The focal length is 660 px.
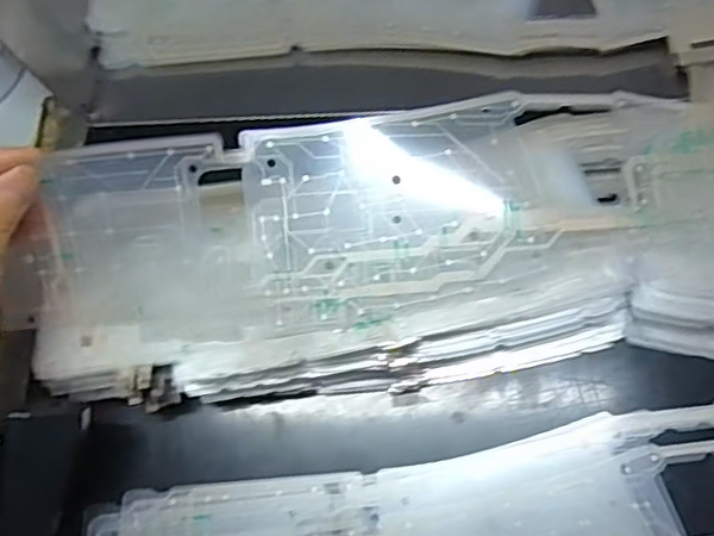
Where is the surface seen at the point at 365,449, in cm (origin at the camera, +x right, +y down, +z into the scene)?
(0.6, 9.5, 35.1)

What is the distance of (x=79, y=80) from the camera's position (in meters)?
0.455

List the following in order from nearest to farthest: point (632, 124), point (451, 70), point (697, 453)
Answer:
point (697, 453), point (632, 124), point (451, 70)

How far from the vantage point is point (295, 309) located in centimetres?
34.0

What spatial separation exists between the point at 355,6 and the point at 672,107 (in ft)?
0.700

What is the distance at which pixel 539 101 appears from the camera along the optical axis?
34.5 centimetres

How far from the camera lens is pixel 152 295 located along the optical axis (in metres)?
0.356

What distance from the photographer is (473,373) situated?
0.348 metres

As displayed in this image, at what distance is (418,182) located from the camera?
0.334m

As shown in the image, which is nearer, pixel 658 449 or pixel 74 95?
pixel 658 449

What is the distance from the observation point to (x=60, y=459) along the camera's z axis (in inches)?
13.54

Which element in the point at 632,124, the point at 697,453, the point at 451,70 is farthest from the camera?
the point at 451,70

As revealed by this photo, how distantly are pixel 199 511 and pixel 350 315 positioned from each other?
5.06 inches

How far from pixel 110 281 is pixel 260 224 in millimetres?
82

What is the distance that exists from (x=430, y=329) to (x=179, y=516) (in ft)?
0.530

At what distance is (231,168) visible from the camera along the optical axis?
1.130ft

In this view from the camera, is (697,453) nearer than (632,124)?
Yes

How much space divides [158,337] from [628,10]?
0.339 metres

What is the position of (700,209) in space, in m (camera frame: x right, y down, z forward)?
(0.179, -0.031, 0.323)

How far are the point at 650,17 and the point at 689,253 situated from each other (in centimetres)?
16.9

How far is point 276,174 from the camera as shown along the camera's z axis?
342mm

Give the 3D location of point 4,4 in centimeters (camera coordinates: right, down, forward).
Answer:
(-18.7, -14.3, 39.4)
